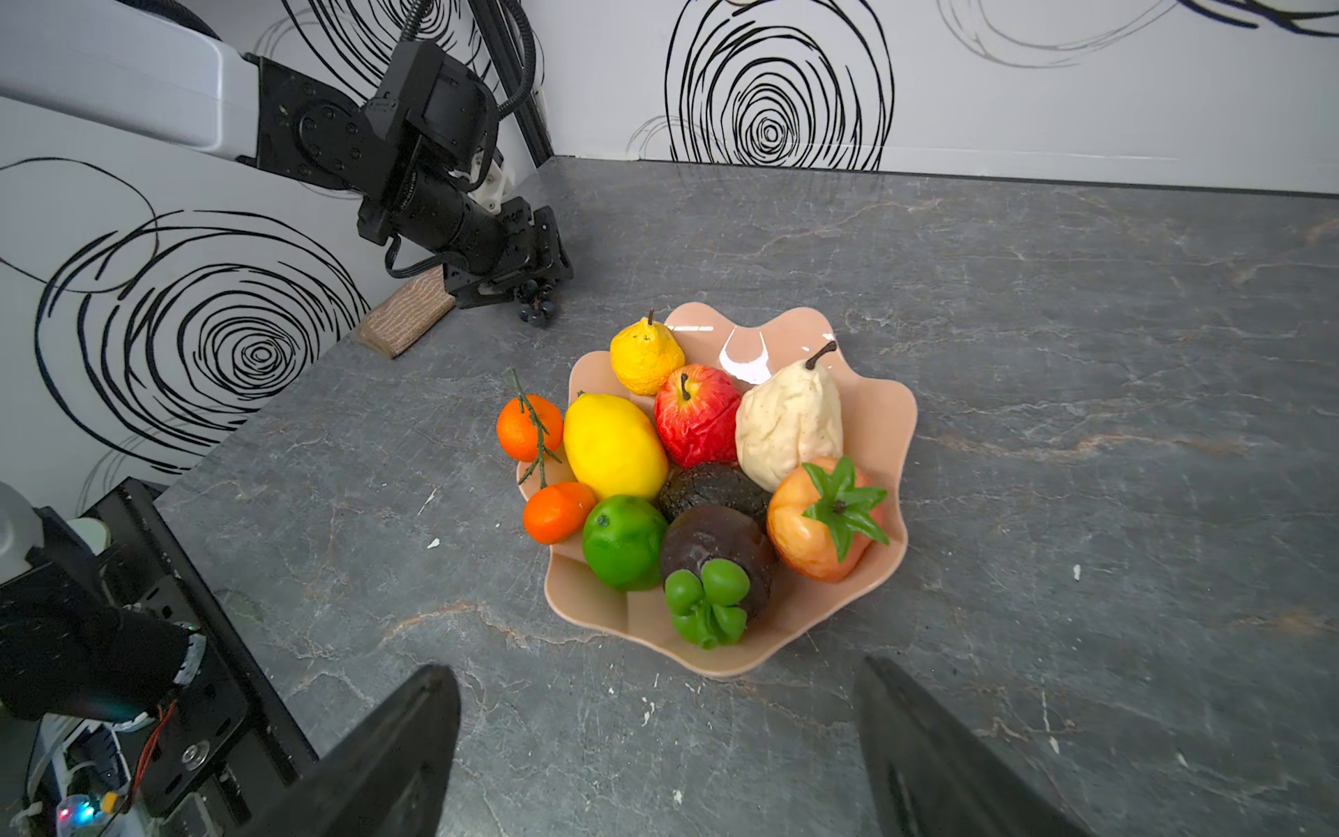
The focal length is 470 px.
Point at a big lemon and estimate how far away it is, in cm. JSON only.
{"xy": [616, 455], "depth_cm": 29.8}
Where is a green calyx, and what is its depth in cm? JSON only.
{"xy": [844, 507], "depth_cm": 21.4}
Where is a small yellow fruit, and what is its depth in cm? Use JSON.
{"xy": [644, 350], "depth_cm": 33.3}
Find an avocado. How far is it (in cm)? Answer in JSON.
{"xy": [713, 483], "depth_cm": 28.4}
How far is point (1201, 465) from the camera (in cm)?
28.2
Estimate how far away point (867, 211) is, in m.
0.51
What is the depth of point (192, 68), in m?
0.25
